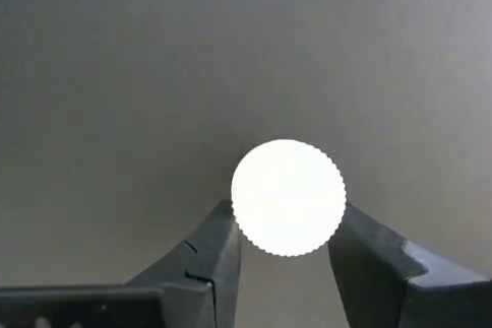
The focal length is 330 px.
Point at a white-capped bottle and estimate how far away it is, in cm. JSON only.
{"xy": [289, 197], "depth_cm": 8.9}
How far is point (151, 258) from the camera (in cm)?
14.7
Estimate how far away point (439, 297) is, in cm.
4.9
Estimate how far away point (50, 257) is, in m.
0.144
